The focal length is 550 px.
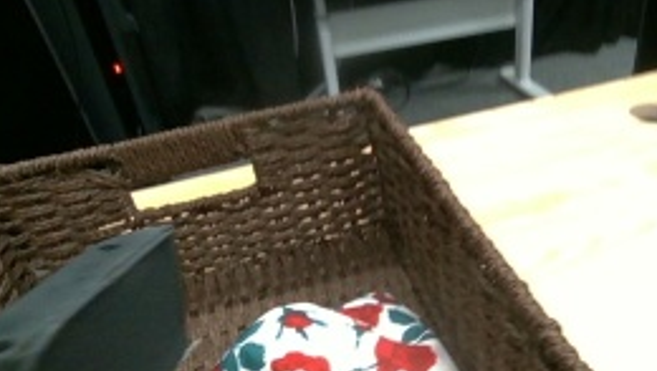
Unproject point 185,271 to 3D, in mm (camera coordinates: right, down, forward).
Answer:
(-102, 63, 407)

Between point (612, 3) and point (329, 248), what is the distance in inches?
89.96

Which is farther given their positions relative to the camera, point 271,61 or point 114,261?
point 271,61

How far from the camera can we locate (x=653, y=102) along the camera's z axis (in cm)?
55.3

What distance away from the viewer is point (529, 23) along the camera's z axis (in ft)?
6.323

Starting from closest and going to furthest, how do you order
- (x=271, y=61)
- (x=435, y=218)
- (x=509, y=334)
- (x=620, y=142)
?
(x=509, y=334)
(x=435, y=218)
(x=620, y=142)
(x=271, y=61)

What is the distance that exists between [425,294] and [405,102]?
1.802m

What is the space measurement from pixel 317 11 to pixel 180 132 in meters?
1.522

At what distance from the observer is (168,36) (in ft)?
6.397

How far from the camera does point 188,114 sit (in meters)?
2.128

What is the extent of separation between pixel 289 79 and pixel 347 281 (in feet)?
5.613

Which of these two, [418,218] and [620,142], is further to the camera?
[620,142]

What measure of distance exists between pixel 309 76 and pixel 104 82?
32.99 inches

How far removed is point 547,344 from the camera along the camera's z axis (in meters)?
0.178

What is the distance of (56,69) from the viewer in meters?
1.212

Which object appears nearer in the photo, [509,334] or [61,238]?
[509,334]

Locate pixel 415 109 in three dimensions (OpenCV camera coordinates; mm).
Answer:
(327, -279, 2024)

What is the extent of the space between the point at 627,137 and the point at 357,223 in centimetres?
28.6

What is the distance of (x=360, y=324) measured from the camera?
0.291 m

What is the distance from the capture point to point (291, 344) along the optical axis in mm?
278

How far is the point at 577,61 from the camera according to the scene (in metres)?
2.252

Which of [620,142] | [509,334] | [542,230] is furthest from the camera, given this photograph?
[620,142]

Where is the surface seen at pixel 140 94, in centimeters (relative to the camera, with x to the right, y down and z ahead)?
(-48.4, -23.5, 150.4)
